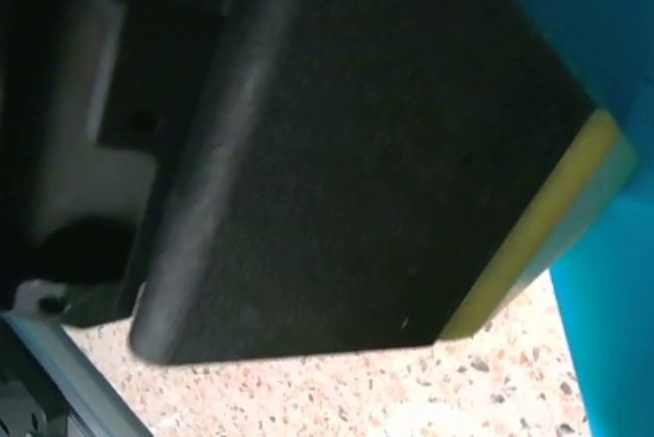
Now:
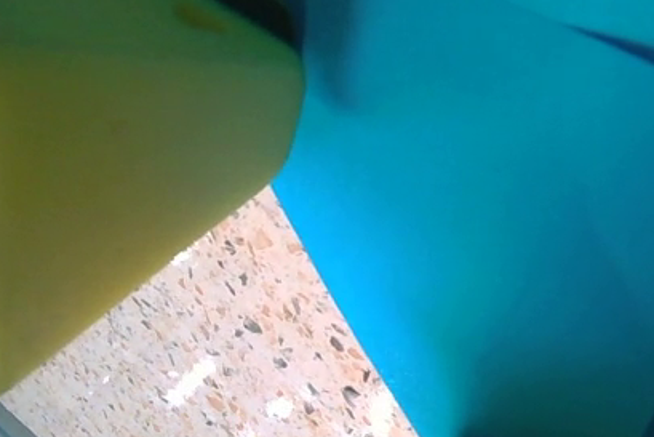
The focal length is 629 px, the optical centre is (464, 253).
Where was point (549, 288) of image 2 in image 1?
out of view
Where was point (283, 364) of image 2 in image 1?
[501, 399]
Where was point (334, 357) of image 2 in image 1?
[559, 399]
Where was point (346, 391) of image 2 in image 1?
[560, 428]
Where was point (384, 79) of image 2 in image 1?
out of view
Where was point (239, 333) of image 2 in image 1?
[462, 369]
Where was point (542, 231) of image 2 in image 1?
out of view
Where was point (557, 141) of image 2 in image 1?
out of view
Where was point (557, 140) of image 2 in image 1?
out of view
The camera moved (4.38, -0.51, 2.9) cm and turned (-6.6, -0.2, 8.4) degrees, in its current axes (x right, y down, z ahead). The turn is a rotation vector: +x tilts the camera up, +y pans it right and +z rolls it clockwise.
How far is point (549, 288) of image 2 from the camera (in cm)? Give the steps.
Match in image 1: out of view, so can't triangulate
Depth by eye ≈ 7.0 cm
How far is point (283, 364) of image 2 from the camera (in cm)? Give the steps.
Match in image 1: (501, 399)
Lens distortion: small
Corrected for the turn = (501, 399) rotated by (6.6, 0.2, -8.4) degrees = (518, 318)
Shift in x = 518 - 283 = 235 px
Pixels from centre = 518 - 464 = 54 px
Depth = (focal length × move right - pixels from centre × move ahead) / shift = (629 × 4.38 - 54 × 2.9) / 235 = (2755.02 - 156.6) / 235 = 2598.42 / 235 = 11.1 cm
